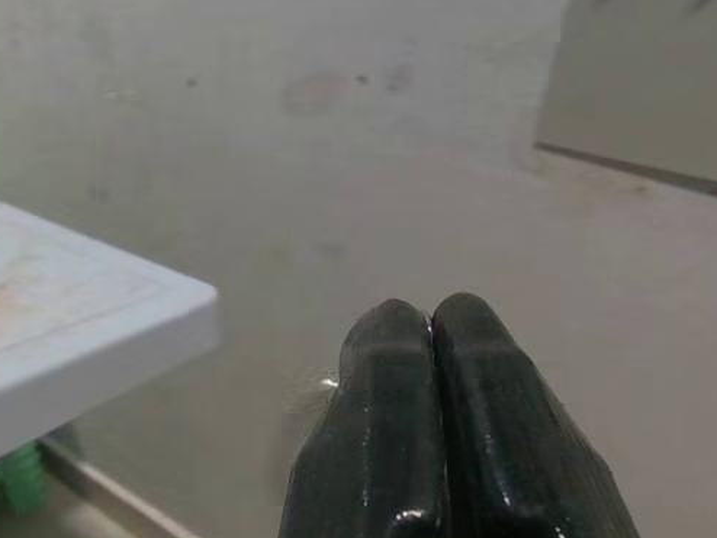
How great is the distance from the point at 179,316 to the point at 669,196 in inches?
14.58

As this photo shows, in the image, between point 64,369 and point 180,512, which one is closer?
point 64,369

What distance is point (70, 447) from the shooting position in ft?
3.377

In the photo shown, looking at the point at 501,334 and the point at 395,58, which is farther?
the point at 395,58

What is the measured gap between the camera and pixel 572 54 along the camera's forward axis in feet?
1.463

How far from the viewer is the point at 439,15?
1.626 feet

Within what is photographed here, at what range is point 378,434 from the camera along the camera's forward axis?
0.062m

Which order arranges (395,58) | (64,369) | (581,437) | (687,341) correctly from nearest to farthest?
(581,437) < (64,369) < (687,341) < (395,58)

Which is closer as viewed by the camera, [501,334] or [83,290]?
[501,334]

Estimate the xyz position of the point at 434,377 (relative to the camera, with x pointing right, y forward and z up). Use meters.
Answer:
(0.010, 0.075, -0.014)

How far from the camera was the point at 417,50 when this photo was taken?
51.4 cm

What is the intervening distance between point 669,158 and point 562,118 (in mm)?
85

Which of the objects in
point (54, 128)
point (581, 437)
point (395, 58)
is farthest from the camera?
point (54, 128)

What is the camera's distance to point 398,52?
0.526m

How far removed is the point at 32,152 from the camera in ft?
2.898

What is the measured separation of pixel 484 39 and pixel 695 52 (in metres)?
0.156

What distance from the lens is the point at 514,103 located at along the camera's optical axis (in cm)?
48.0

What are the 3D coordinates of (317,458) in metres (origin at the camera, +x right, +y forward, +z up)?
(-0.004, 0.062, -0.020)

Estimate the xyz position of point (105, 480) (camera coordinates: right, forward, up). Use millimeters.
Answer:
(-426, 991, -357)

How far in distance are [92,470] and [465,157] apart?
857mm

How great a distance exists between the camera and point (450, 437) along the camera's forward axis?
0.067 metres

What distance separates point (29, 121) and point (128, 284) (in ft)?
2.004
